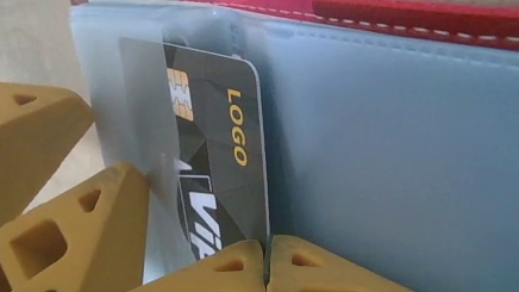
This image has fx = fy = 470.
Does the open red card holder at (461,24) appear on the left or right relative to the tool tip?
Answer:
Right.
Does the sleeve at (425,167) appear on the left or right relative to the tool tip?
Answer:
Right.
